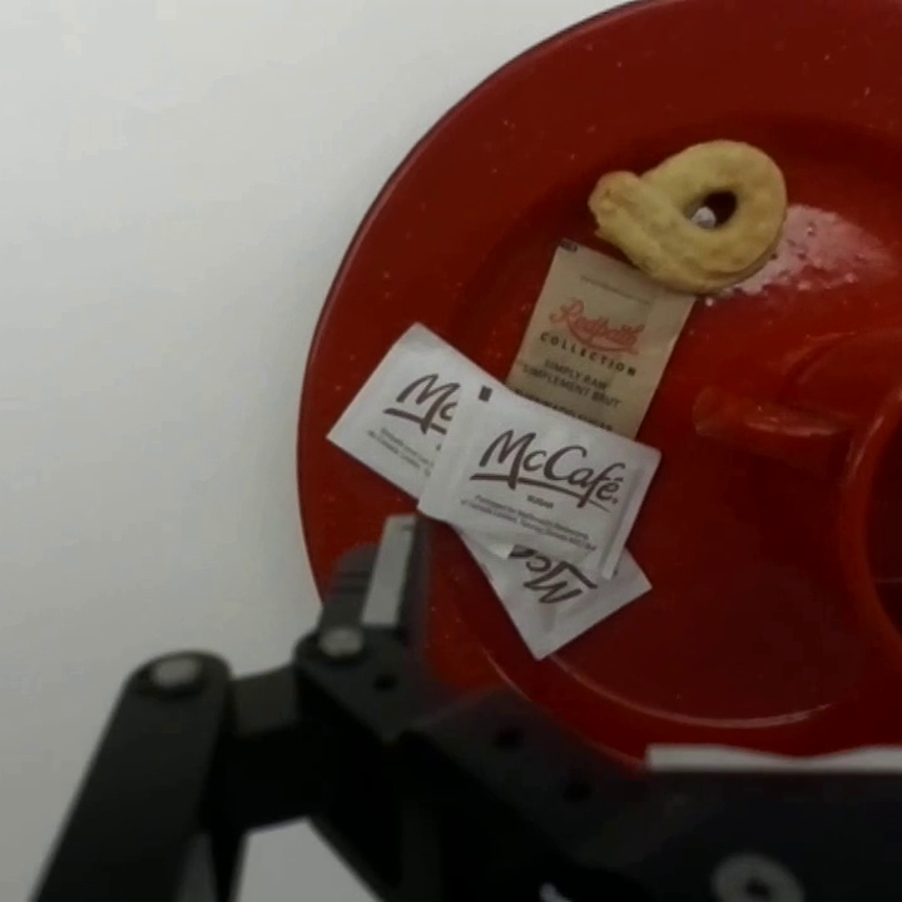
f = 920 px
the tan packet at <610, 317> - width: 4 cm
lens-to-tan packet at <610, 317> distance: 28 cm
